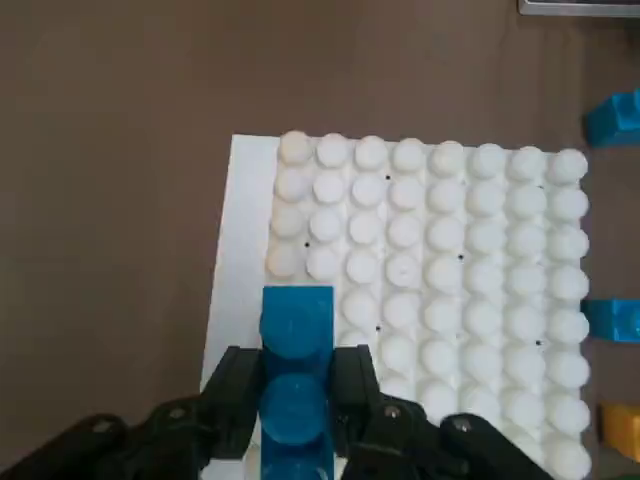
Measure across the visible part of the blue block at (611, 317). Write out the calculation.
Real span ≈ 3.1 cm
Opposite edges: (611, 299), (611, 340)
Apparent span = 340 - 299 = 41 px
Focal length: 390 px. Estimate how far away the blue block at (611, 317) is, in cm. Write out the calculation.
Depth = focal length * real span / apparent span = 390 * 3.1 / 41 = 29.5 cm
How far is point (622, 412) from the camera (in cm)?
29.3
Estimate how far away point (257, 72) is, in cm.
36.3
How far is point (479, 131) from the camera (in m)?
0.350
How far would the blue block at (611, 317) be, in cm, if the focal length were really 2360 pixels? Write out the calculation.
Depth = focal length * real span / apparent span = 2360 * 3.1 / 41 = 178.4 cm
